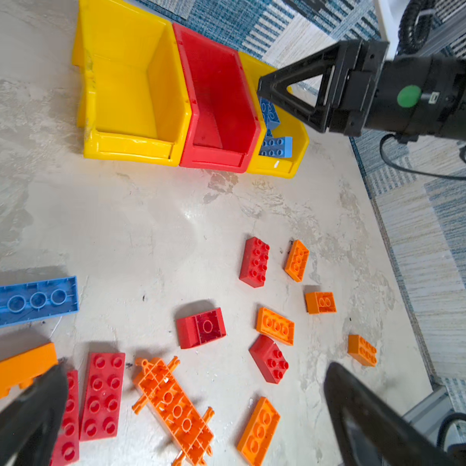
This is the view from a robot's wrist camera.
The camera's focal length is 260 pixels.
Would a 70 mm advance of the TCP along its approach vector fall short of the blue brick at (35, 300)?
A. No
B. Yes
B
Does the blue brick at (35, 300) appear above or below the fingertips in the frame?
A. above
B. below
A
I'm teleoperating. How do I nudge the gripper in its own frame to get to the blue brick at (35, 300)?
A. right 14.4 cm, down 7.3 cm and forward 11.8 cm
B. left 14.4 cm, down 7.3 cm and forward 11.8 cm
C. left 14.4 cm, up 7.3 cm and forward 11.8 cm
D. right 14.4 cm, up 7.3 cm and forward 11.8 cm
B
